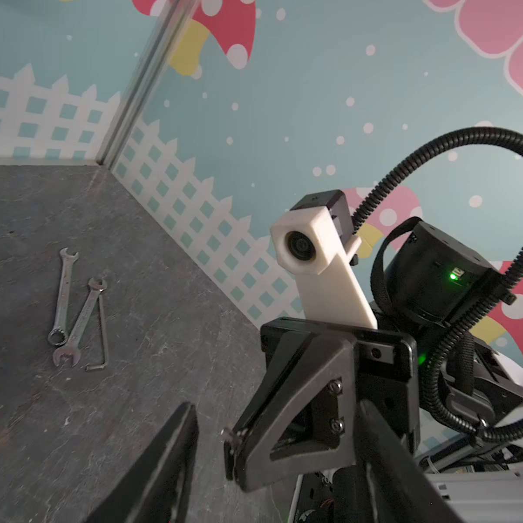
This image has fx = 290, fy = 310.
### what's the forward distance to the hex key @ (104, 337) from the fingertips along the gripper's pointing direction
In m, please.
0.264 m

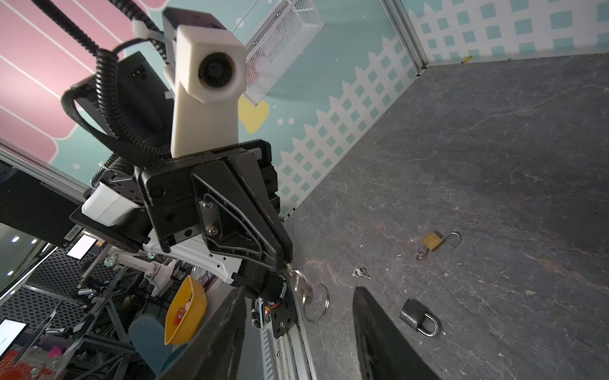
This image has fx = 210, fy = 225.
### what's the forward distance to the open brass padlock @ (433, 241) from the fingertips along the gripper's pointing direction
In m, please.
0.217 m

